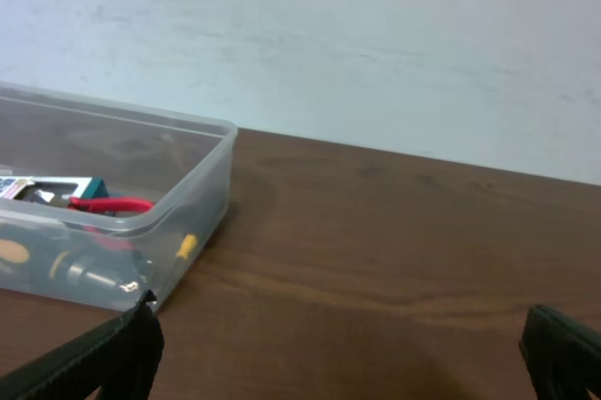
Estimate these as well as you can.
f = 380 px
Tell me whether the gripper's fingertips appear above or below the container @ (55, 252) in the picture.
Below.
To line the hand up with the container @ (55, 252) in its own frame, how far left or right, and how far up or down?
Left: 19cm, down: 7cm.
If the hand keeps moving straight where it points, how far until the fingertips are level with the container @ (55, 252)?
14cm.
